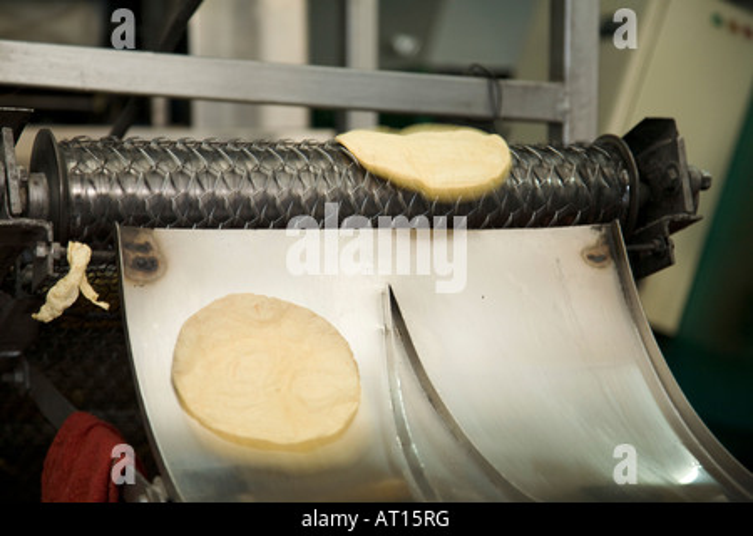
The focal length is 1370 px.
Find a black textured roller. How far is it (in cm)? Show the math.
Location: (303, 186)
Endpoints: (32, 171), (630, 191)
Span in the image = sqrt((630 - 32)**2 + (191 - 171)**2) = 598 px
True span ~ 47.9 cm
Depth = focal length * true span / span in the image = 1370 * 47.9 / 598 = 109.7 cm
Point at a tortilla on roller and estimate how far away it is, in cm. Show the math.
Location: (434, 159)
Endpoints: (337, 139), (509, 170)
Span in the image = sqrt((509 - 337)**2 + (170 - 139)**2) = 175 px
True span ~ 14.4 cm
Depth = focal length * true span / span in the image = 1370 * 14.4 / 175 = 112.7 cm
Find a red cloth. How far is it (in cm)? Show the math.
Location: (82, 463)
Endpoints: (69, 501), (96, 417)
Span in the image = sqrt((96 - 69)**2 + (501 - 417)**2) = 88 px
True span ~ 6.8 cm
Depth = focal length * true span / span in the image = 1370 * 6.8 / 88 = 105.9 cm
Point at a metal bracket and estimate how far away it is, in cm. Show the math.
Location: (661, 193)
Endpoints: (656, 270), (665, 119)
Span in the image = sqrt((665 - 656)**2 + (270 - 119)**2) = 151 px
True span ~ 13.0 cm
Depth = focal length * true span / span in the image = 1370 * 13.0 / 151 = 117.9 cm
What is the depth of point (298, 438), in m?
0.969
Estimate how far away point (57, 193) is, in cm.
105.0
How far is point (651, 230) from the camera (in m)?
1.189
